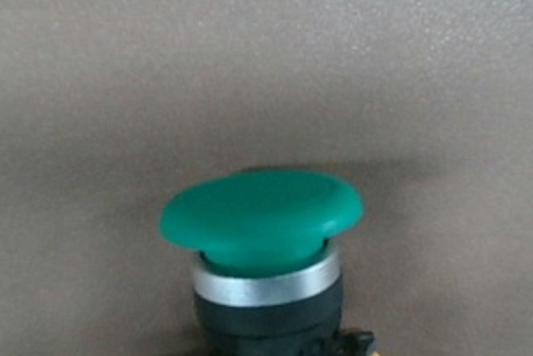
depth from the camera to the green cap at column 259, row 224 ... 12.8 cm
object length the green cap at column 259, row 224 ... 3.8 cm
